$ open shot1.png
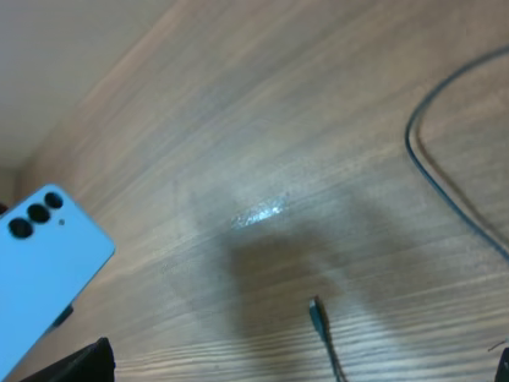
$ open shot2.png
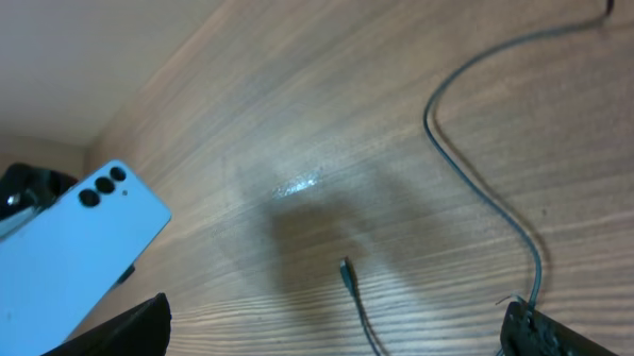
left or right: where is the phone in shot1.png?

left

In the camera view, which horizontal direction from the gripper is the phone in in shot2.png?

left

